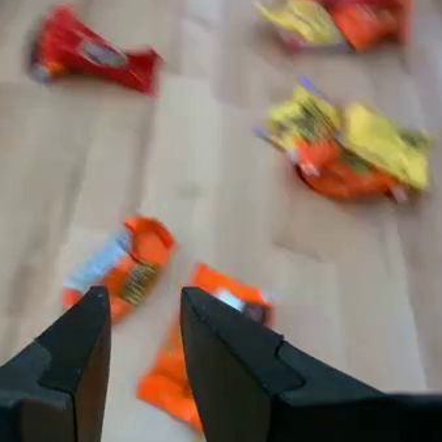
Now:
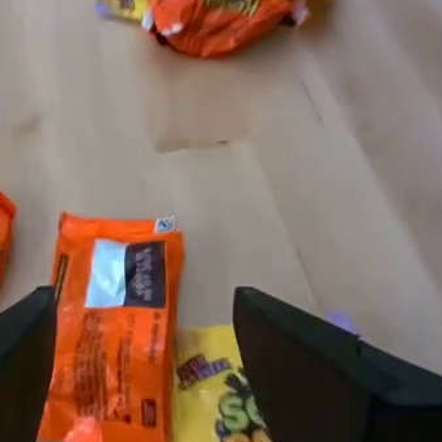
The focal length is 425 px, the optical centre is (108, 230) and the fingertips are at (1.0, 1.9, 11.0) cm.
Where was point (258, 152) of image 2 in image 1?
[339, 272]
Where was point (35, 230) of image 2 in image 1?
[178, 266]
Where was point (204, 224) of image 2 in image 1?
[290, 306]
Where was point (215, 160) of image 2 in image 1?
[309, 266]
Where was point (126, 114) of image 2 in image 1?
[258, 211]
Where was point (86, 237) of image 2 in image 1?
[215, 284]
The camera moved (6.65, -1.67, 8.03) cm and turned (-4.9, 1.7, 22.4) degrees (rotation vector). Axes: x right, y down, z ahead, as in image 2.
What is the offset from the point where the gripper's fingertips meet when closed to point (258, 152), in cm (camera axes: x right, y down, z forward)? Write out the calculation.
Same point in image 1: (339, 272)
Lens distortion: small
With the camera's turn undone = (339, 272) rotated by (4.9, -1.7, -22.4) degrees = (316, 148)
Parallax in x = 316 - 258 = 58 px
Pixels from centre = 316 - 108 = 208 px
Depth = (focal length * move right - pixels from centre * move ahead) / parallax = (425 * 6.65 - 208 * 8.03) / 58 = (2826.25 - 1670.24) / 58 = 1156.01 / 58 = 19.9 cm
Right of the camera = (x - centre x) * depth / focal length = (258 - 108) * 19.9 / 425 = 7.0 cm
Down from the camera = (y - centre y) * depth / focal length = (152 - 230) * 19.9 / 425 = -3.7 cm
Offset = (right, down, depth) - fingertips = (7.0, -3.7, 19.9) - (1.0, 1.9, 11.0) = (6.0, -5.6, 8.9) cm
Would closing now pinch that exact spot? no
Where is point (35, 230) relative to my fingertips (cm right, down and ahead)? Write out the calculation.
Same point in image 1: (178, 266)
Lens distortion: small
With the camera's turn undone = (178, 266) rotated by (4.9, -1.7, -22.4) degrees = (167, 204)
Parallax in x = 167 - 35 = 132 px
Pixels from centre = 167 - 108 = 59 px
Depth = (focal length * move right - pixels from centre * move ahead) / parallax = (425 * 6.65 - 59 * 8.03) / 132 = (2826.25 - 473.77) / 132 = 2352.48 / 132 = 17.8 cm
Right of the camera = (x - centre x) * depth / focal length = (35 - 108) * 17.8 / 425 = -3.1 cm
Down from the camera = (y - centre y) * depth / focal length = (230 - 230) * 17.8 / 425 = 0.0 cm
Offset = (right, down, depth) - fingertips = (-3.1, 0.0, 17.8) - (1.0, 1.9, 11.0) = (-4.1, -1.9, 6.8) cm
Would closing now pinch that exact spot? no
